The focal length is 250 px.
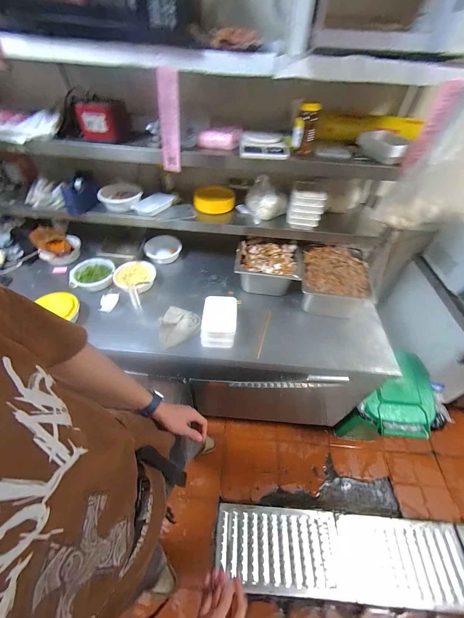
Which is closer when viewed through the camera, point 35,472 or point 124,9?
point 35,472

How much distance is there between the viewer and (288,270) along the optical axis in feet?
3.346

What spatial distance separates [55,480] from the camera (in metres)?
0.230

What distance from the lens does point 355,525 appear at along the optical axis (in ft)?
3.969

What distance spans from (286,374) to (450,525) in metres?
1.234

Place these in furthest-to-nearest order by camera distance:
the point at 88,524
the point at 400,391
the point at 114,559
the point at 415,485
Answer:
the point at 415,485 → the point at 400,391 → the point at 114,559 → the point at 88,524

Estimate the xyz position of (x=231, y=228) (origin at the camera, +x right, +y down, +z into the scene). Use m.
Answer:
(-0.002, -0.335, 1.037)

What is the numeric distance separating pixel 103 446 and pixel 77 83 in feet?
4.353

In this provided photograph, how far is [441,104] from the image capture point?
0.714 m

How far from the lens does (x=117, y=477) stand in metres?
0.337

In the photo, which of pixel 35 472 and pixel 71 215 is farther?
pixel 71 215

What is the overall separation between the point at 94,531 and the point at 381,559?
1.504 meters

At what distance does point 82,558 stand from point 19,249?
1.384 meters

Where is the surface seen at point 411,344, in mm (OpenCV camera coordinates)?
(954, 190, 1336)

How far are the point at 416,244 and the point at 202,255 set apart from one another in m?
1.162

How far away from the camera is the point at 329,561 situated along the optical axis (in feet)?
3.649

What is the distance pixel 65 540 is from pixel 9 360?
0.191 m

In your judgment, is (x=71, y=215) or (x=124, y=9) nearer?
(x=124, y=9)

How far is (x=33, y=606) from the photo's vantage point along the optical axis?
21.7 centimetres

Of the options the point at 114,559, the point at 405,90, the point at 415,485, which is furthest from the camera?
the point at 415,485

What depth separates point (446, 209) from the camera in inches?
48.23

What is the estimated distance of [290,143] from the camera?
864mm

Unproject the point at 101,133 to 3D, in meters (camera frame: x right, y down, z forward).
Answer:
(-0.439, -0.590, 0.842)
